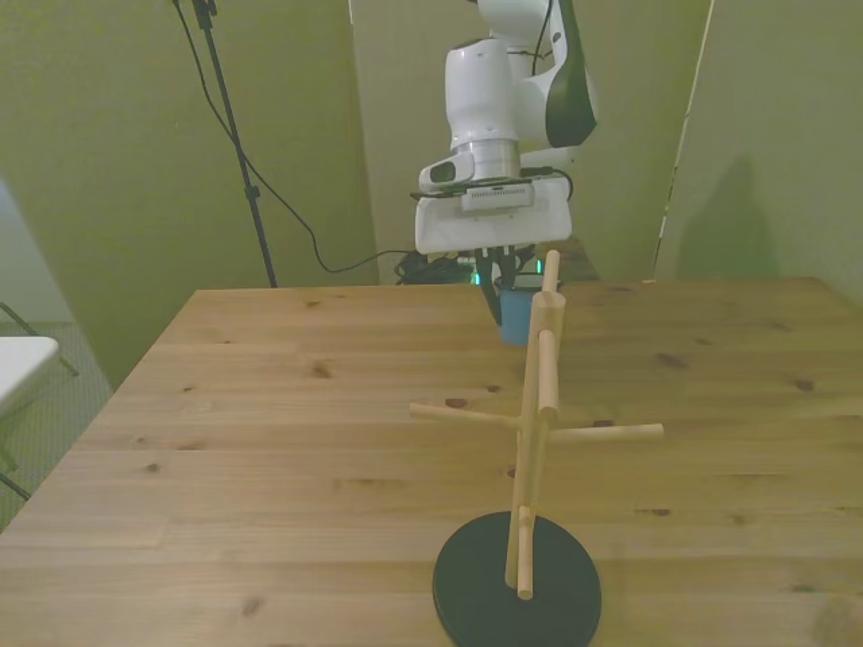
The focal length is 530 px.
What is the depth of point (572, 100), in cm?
65.9
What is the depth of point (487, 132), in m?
0.629
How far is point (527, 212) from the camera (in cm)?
66.3
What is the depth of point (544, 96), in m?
0.673
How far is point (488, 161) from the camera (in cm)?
63.0
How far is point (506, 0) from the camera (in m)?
0.757
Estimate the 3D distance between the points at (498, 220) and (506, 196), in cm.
3.1
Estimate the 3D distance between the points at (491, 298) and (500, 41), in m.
0.311
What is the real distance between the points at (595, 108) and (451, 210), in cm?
23.0
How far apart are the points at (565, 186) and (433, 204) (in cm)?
17.2
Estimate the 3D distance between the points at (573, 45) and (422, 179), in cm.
28.1
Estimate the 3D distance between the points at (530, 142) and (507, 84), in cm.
9.5
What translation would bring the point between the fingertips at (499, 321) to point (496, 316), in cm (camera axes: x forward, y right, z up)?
-1.2, -0.5, 0.7
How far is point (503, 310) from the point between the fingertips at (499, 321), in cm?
1.9
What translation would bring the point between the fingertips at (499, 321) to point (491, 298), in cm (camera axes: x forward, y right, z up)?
-1.4, -1.2, 2.9
